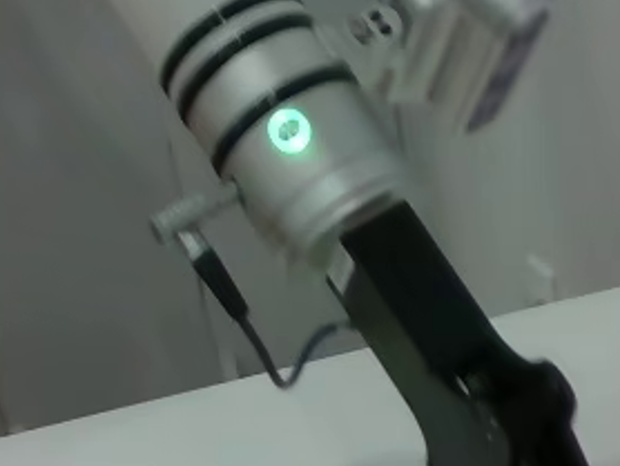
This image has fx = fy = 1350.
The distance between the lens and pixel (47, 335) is 214 cm.
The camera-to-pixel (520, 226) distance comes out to 158 cm.
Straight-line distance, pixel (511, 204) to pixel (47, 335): 88 cm.
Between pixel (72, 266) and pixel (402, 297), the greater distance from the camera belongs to pixel (72, 266).
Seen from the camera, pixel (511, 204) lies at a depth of 159 cm.
